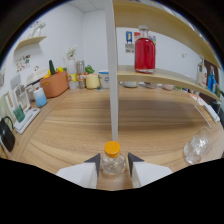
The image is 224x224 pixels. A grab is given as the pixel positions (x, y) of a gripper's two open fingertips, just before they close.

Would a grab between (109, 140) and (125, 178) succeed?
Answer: Yes

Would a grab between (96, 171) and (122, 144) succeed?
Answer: Yes

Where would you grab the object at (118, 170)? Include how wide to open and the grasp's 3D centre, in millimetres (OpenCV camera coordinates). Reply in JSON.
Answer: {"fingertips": [[96, 175], [126, 144]], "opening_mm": 65, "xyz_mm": [1, 64, 107]}

